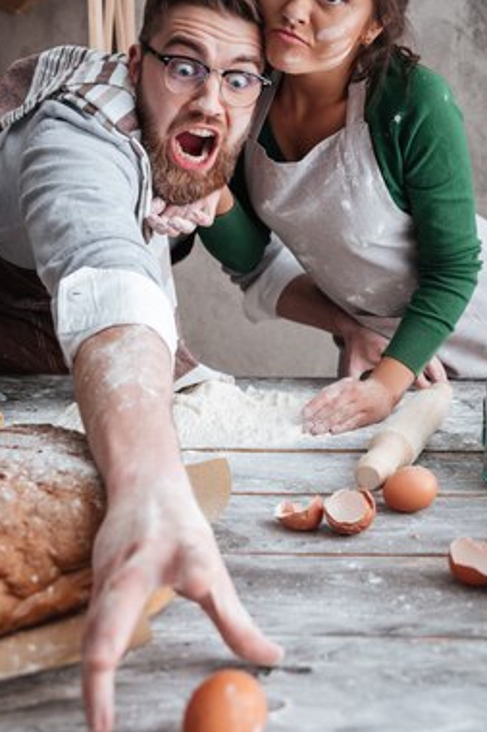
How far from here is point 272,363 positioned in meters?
3.33

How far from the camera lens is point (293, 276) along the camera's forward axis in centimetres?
206

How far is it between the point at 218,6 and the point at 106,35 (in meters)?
1.36

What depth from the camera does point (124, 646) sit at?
64 cm

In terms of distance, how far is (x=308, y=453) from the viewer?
126 cm

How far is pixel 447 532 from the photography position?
39.5 inches

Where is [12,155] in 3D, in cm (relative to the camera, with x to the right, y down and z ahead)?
(-40, -36, 153)

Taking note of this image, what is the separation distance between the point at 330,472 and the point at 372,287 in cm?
78

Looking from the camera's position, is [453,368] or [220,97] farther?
[453,368]

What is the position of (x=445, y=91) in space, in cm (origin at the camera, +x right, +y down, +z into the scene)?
(38, -51, 166)

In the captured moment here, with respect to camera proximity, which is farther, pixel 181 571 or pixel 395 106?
pixel 395 106

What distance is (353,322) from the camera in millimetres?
1977

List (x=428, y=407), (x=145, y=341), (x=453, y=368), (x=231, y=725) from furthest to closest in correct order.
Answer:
(x=453, y=368) > (x=428, y=407) > (x=145, y=341) > (x=231, y=725)

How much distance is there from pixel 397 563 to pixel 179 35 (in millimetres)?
906

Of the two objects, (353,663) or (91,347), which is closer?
(353,663)

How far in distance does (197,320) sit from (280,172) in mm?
1566

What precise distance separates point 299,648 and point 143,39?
43.6 inches

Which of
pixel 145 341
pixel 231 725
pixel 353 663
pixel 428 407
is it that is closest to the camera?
pixel 231 725

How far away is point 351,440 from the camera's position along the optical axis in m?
1.31

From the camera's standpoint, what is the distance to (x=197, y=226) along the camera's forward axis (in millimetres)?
1781

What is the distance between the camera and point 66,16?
2997 millimetres

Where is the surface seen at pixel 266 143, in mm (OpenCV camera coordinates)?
(46, -445, 1784)

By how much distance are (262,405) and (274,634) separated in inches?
26.5
